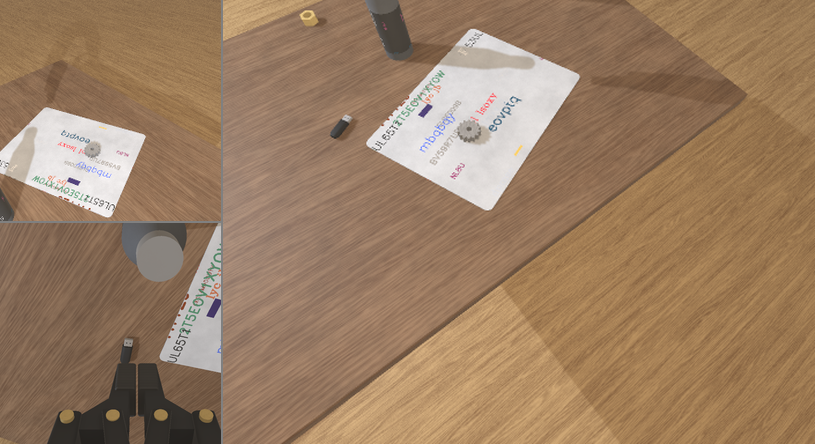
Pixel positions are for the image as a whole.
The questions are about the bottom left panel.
To center the gripper on the plug at [126, 351], go left or right? Reply in plain English.
Should be left.
Can you confirm the jaws are lined up with the bottle at [155, 248] to within 20 mm?
No.
How much does the wrist need to advance for the fingertips to be even with the bottle at [155, 248] (mm)? Reply in plain English.
78 mm or so.
